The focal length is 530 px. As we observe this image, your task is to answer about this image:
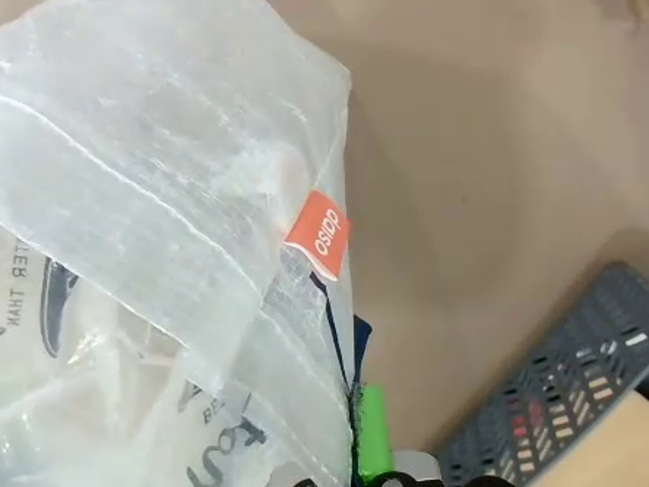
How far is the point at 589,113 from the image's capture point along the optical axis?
32.5 cm

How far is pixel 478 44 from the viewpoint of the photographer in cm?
32.7

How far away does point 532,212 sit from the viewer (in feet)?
1.164

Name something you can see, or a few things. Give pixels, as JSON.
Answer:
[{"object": "orange tag", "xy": [316, 236]}]

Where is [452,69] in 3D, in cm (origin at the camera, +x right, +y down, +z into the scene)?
(8.5, -11.6, 33.6)

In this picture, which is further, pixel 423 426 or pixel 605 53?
pixel 423 426

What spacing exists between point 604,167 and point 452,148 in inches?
4.29

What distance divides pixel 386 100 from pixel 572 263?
0.176 meters

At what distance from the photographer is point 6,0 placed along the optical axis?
24.2cm

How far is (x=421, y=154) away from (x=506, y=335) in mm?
151

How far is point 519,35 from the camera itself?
0.319 m

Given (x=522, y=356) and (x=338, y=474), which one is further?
(x=522, y=356)

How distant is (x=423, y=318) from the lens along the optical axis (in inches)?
15.57

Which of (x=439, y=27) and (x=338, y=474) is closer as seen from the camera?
(x=338, y=474)

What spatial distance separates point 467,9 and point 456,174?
11.3 centimetres

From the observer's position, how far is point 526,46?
1.052ft

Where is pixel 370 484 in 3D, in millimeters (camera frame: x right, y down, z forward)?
(10, 48, 100)

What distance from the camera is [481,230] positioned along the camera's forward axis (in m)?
0.366
